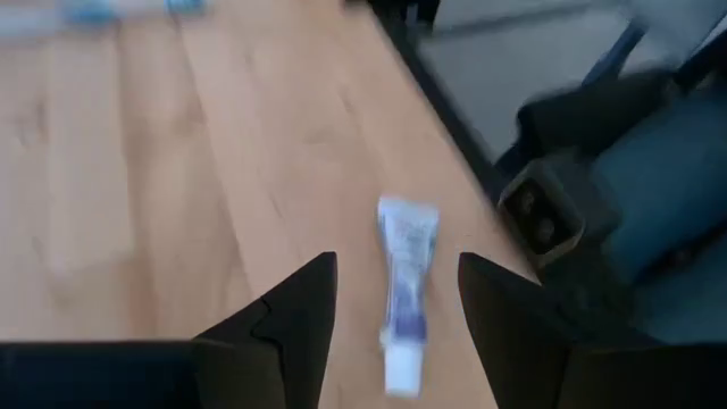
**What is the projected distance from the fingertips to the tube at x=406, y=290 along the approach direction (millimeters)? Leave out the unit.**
58

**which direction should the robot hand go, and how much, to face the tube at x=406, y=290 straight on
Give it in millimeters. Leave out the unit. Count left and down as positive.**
[-9, +43]

